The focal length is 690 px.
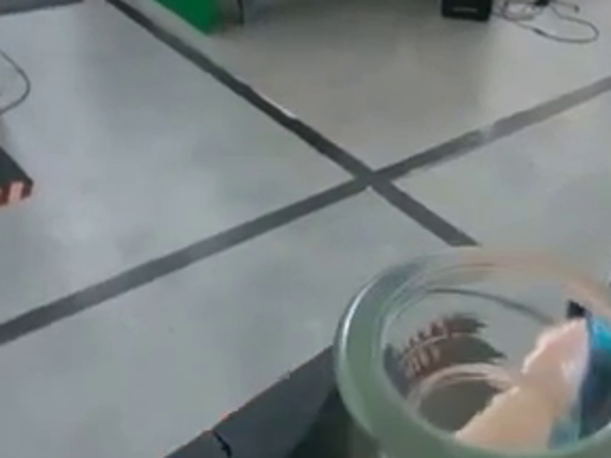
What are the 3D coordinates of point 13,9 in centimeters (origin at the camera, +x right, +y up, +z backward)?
(-130.2, 99.8, -347.0)

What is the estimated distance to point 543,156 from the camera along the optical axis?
231.7 centimetres

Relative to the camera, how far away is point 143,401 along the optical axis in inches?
61.03

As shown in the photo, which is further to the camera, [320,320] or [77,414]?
[320,320]

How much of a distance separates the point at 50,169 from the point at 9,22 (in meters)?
1.341

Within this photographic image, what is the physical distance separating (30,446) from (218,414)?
36.4cm

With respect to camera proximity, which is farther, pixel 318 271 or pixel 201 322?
pixel 318 271

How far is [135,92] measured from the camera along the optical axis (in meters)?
2.780

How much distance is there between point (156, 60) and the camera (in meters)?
2.996

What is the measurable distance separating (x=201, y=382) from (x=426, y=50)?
2019 mm

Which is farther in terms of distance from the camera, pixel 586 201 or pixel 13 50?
pixel 13 50

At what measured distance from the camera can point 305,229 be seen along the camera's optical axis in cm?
203.3

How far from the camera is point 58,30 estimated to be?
326.5 centimetres

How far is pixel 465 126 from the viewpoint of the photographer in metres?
2.500

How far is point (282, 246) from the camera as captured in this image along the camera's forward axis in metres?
1.973

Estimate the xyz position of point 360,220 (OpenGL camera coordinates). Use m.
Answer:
(0.171, 0.024, -2.061)

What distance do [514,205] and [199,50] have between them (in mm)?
1636
